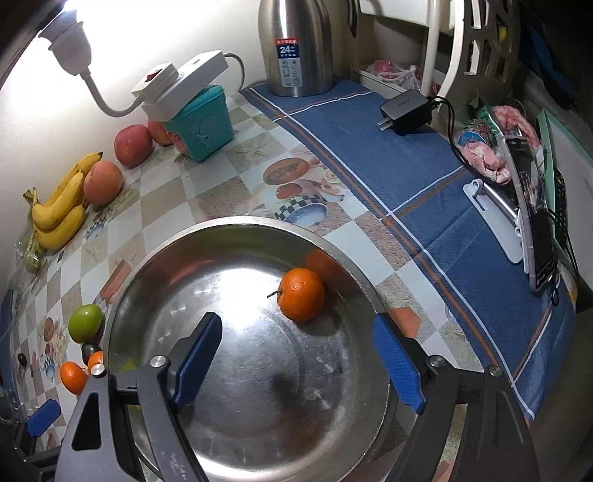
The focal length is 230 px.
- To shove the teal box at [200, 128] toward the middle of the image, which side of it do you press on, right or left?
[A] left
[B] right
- A
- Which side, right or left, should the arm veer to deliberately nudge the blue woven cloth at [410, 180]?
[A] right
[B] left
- A
